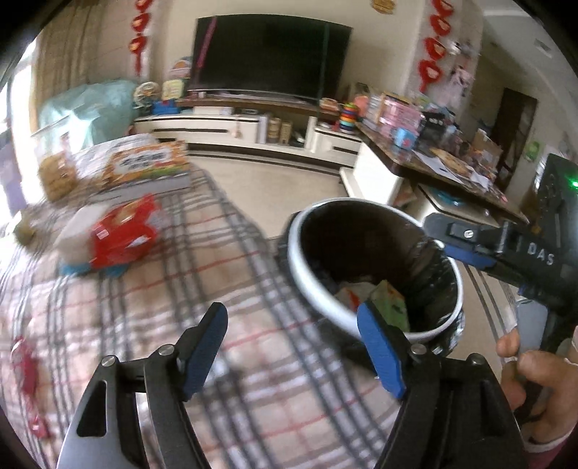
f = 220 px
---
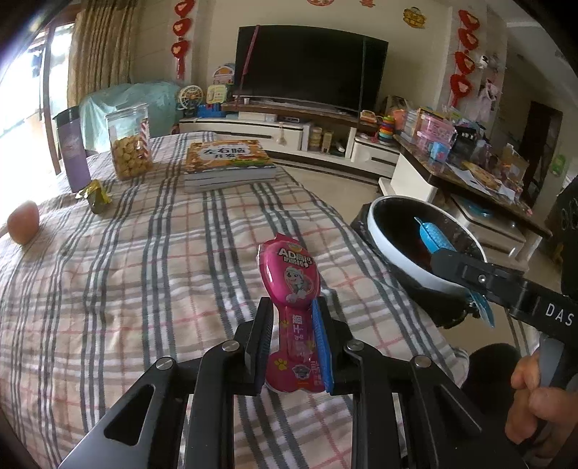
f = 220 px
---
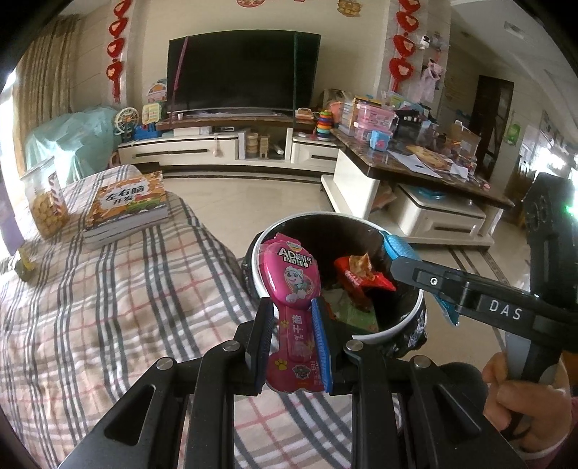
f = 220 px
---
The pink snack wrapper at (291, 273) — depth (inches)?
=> 5.1 in
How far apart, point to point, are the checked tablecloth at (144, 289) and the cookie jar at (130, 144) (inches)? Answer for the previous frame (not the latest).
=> 12.9 in
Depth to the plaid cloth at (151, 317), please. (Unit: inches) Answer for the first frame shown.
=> 6.1 in
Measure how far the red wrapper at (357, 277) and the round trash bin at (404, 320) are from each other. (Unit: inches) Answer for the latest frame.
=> 3.9 in
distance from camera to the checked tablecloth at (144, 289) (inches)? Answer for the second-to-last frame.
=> 7.4 in
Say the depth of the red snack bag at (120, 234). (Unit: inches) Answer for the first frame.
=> 5.8 in
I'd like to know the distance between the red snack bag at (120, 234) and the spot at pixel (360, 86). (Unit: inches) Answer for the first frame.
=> 75.7 in
